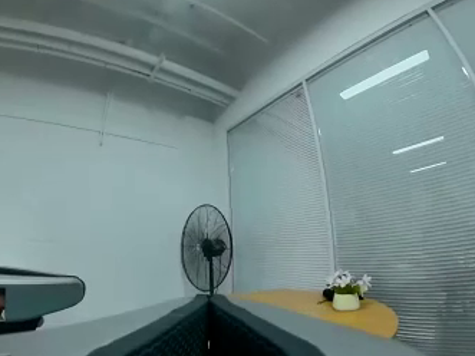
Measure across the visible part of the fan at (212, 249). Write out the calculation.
Physical span ≈ 45.5 cm
Edge pixels: (181, 249), (231, 249)
Span in the image = 231 - 181 = 50 px
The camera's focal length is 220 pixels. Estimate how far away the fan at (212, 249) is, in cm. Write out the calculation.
Depth = focal length * physical span / span in the image = 220 * 45.5 / 50 = 200.2 cm
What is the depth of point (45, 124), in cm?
174.0
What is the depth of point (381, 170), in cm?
113.3
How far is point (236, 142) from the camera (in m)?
2.377
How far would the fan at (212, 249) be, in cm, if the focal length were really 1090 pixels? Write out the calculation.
Depth = focal length * physical span / span in the image = 1090 * 45.5 / 50 = 991.9 cm
